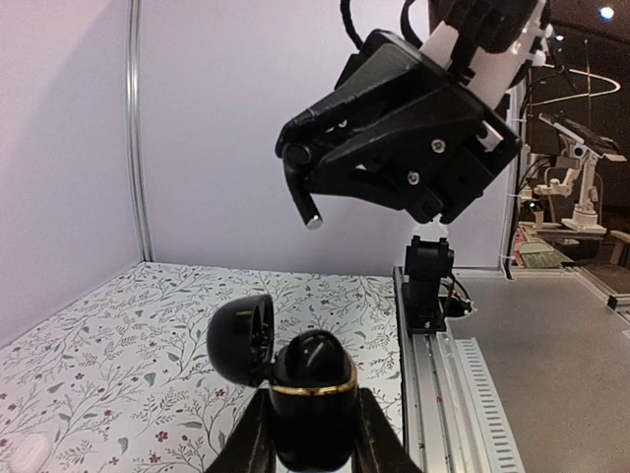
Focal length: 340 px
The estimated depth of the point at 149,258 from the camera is 0.960 m.
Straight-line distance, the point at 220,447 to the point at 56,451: 0.210 m.
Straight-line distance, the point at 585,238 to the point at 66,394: 1.581 m.
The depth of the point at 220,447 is 0.314 m.
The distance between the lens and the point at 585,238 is 1.014 m.
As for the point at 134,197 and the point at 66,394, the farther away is the point at 134,197.
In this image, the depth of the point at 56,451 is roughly 0.258 m.
